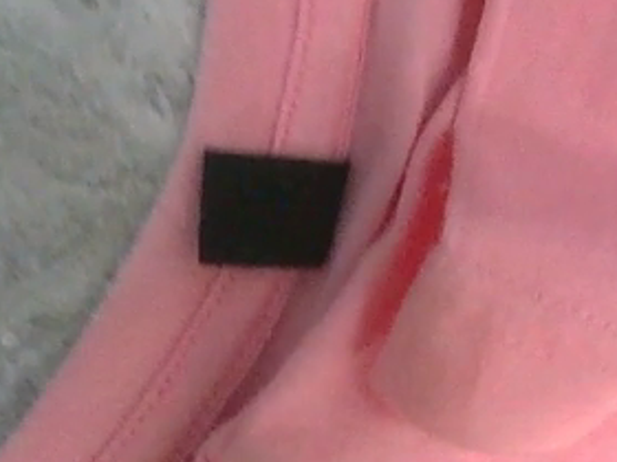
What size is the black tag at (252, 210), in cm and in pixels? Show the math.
Real span ≈ 2.0 cm
Opposite edges: (198, 206), (339, 218)
Span in pixels = √((339 − 198)² + (218 − 206)²) = 142 px
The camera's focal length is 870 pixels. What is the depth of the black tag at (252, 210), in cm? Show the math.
Distance = focal length × real span ÷ span in pixels = 870 × 2.0 ÷ 142 = 12.3 cm
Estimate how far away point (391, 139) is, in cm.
12.5
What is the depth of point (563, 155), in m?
0.122
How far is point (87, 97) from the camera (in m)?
0.114
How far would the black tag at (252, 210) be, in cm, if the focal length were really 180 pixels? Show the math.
Distance = focal length × real span ÷ span in pixels = 180 × 2.0 ÷ 142 = 2.5 cm
